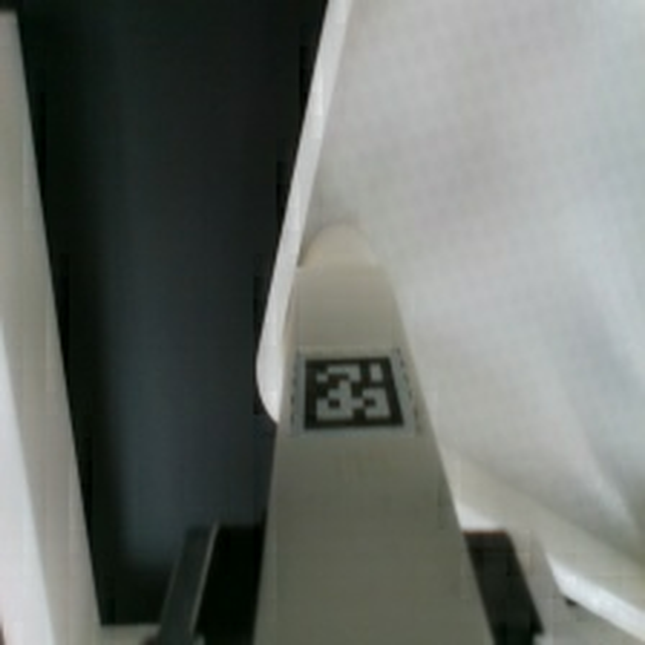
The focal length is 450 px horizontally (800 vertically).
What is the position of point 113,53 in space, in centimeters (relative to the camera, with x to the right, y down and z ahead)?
(-7.8, -5.4, 16.6)

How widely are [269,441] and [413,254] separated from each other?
0.248 feet

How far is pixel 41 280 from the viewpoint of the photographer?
175mm

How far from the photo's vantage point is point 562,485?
199 millimetres

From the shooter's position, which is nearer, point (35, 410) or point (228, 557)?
point (228, 557)

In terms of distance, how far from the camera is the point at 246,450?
196 millimetres

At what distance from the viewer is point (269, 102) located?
6.66 inches

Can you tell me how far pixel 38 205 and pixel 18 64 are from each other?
29mm

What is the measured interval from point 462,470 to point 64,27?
18.2 centimetres

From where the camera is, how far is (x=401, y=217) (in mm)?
177

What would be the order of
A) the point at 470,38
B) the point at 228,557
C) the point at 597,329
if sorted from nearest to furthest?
the point at 228,557 → the point at 470,38 → the point at 597,329

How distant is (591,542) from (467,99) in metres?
0.126

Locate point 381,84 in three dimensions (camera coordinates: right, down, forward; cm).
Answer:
(2.0, -4.8, 16.7)

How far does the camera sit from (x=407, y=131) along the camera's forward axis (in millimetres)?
170

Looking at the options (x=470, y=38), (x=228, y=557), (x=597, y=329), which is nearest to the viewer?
(x=228, y=557)

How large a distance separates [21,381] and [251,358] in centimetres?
8.2

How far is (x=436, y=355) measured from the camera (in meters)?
0.187

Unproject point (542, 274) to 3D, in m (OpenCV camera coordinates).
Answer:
(0.085, -0.009, 0.181)

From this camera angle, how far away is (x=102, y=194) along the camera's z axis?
6.93 inches

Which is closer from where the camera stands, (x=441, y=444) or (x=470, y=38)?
(x=470, y=38)

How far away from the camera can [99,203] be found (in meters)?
0.177

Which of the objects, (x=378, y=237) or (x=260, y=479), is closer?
(x=378, y=237)

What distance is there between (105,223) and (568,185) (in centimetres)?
17.9
